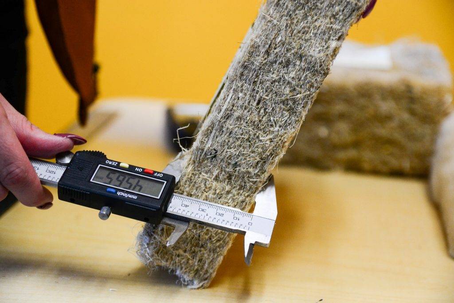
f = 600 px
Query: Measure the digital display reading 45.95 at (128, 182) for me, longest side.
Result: close to 4.0 cm
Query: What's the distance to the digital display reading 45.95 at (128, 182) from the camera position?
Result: About 35.0 cm from the camera.
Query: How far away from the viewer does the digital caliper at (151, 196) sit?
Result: 34.3 cm or so.
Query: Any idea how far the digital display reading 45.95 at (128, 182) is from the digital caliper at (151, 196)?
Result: Estimated: 1.8 cm.
